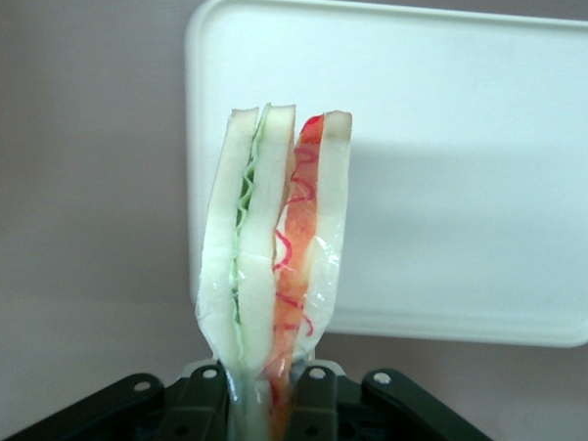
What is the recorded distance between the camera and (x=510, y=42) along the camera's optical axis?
0.270 metres

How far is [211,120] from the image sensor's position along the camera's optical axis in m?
0.294

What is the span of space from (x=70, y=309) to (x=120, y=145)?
17.0 centimetres

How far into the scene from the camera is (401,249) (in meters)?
0.328

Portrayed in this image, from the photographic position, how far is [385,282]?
339mm

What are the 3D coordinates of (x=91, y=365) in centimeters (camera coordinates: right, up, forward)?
(-20.4, -14.6, 37.9)

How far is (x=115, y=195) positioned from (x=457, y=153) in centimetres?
28.0

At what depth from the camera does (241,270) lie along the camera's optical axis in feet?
0.389

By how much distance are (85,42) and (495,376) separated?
466 millimetres

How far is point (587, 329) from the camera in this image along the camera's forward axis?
0.350m

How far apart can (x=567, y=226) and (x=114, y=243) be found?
1.276 ft

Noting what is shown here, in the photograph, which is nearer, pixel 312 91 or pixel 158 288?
pixel 312 91

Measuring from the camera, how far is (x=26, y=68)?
28.4 cm

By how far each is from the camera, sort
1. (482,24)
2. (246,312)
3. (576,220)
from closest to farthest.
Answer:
(246,312) → (482,24) → (576,220)

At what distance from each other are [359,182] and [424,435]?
0.235 metres

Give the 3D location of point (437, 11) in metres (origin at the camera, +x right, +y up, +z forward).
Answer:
(0.100, 0.146, 0.263)

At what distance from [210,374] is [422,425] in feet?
0.205

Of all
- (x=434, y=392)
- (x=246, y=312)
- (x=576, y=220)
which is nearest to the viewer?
(x=246, y=312)

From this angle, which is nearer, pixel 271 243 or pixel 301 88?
pixel 271 243

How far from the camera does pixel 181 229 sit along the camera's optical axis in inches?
12.87

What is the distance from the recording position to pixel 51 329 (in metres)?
0.365

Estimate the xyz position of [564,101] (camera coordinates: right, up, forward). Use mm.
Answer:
(202, 90, 283)

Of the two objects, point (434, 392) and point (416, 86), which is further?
point (434, 392)
